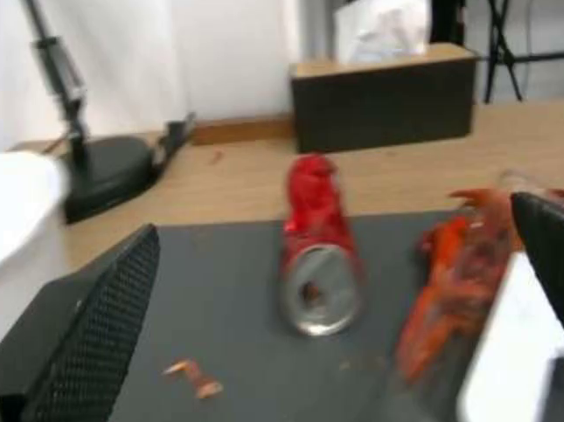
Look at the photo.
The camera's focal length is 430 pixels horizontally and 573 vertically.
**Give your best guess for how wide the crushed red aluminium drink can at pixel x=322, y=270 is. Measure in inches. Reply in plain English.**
The physical width of the crushed red aluminium drink can at pixel x=322, y=270 comes out to 2.0 inches.

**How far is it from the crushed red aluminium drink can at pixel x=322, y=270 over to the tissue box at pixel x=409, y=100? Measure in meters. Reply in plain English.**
Measured point to point, the crushed red aluminium drink can at pixel x=322, y=270 and the tissue box at pixel x=409, y=100 are 0.284 meters apart.

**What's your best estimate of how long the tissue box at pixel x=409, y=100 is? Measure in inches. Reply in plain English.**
In the real world, the longest dimension of the tissue box at pixel x=409, y=100 is about 8.7 inches.

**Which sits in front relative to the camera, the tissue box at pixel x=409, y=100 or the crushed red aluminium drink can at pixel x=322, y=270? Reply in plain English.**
Between the tissue box at pixel x=409, y=100 and the crushed red aluminium drink can at pixel x=322, y=270, the one that comes first in depth is the crushed red aluminium drink can.

